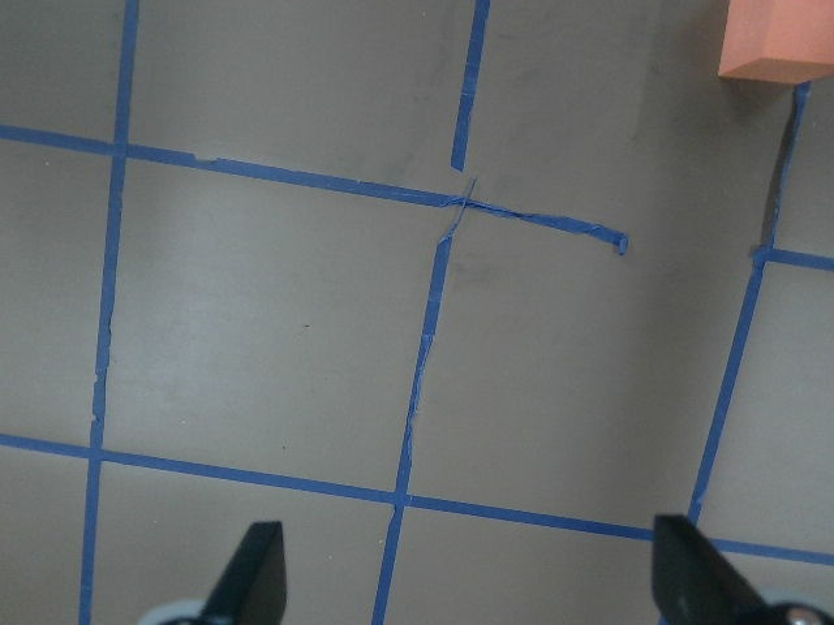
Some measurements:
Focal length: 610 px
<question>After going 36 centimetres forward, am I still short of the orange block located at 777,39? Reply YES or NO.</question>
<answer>NO</answer>
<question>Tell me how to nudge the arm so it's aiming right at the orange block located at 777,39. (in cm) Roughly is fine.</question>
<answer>right: 21 centimetres, up: 21 centimetres</answer>
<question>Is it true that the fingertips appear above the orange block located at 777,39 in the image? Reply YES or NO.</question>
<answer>NO</answer>
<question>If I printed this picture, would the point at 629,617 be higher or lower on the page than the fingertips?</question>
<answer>lower</answer>
